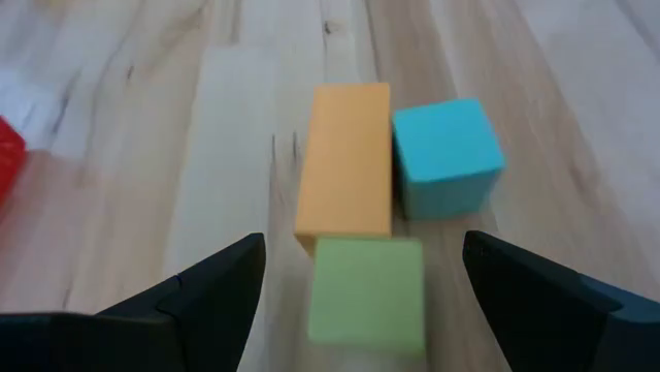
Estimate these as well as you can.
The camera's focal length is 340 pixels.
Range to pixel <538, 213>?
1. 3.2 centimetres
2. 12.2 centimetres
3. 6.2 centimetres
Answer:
2. 12.2 centimetres
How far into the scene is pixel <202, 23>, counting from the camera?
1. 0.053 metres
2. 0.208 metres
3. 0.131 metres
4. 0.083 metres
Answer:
2. 0.208 metres
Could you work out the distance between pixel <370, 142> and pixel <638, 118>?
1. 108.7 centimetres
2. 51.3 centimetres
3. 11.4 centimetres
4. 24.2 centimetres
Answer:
3. 11.4 centimetres
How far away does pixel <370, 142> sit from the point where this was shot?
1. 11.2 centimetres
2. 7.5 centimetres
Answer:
1. 11.2 centimetres
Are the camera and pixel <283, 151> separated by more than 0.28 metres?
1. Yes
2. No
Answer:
2. No
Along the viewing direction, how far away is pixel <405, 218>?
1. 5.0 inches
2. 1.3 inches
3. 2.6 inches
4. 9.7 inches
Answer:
1. 5.0 inches
